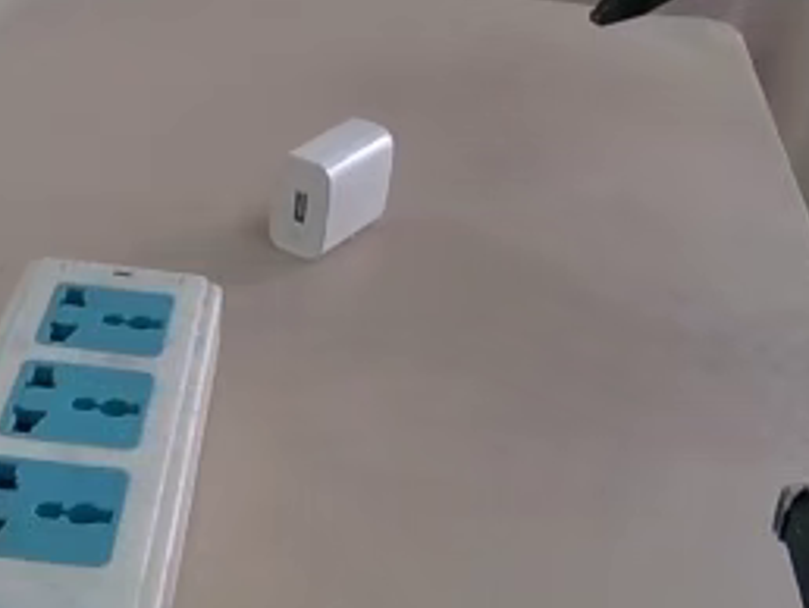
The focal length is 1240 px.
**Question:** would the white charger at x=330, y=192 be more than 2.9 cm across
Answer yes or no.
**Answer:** Yes

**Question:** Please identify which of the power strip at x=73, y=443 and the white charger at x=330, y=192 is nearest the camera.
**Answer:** power strip

